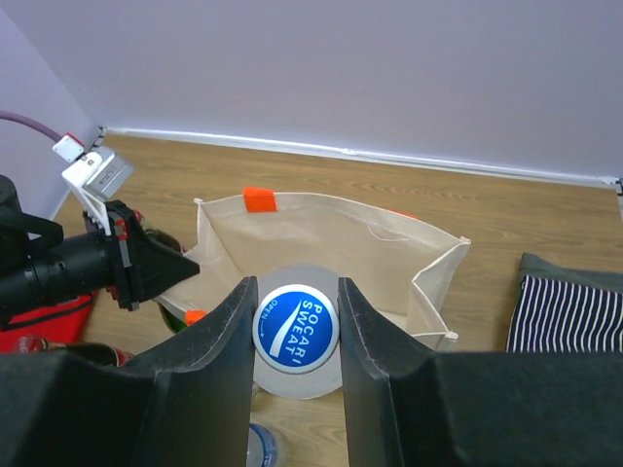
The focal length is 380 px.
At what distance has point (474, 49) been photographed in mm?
578

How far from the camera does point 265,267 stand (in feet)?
1.981

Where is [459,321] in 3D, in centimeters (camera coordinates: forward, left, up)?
(62.6, -24.0, -14.1)

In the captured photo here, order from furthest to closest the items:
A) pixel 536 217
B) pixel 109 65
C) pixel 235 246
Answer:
pixel 109 65, pixel 536 217, pixel 235 246

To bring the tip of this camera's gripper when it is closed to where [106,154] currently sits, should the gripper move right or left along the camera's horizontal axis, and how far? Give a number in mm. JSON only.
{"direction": "left", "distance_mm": 177}

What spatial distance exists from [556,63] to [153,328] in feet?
2.546

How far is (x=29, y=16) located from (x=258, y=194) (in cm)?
61.6

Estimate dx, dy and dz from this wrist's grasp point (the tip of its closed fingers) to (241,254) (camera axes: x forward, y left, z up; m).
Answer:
(0.406, 0.099, -0.008)

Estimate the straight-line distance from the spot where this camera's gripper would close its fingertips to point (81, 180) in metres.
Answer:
0.270

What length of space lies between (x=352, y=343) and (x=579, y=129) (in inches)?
30.05

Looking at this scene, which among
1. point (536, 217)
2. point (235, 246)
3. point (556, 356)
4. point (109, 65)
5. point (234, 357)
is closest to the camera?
point (556, 356)

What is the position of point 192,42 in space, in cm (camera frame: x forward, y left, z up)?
(67.5, 21.7, 34.4)

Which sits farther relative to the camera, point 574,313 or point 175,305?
point 574,313

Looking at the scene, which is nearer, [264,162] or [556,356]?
[556,356]

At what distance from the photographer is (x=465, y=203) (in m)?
0.734

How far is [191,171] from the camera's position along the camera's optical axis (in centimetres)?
82.9

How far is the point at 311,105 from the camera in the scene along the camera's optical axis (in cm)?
74.5

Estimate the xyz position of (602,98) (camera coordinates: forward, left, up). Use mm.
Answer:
(602, -459, 218)

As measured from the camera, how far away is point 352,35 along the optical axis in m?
0.600

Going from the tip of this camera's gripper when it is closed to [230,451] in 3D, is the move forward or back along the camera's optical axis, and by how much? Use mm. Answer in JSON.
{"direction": "back", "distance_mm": 55}

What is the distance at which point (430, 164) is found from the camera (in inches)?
30.96

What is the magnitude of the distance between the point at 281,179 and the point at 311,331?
693mm

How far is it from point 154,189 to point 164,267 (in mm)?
457

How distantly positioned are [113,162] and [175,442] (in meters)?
0.330

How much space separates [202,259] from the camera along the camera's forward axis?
46.7 centimetres

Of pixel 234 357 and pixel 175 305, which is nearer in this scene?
pixel 234 357

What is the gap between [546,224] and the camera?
69.9 cm
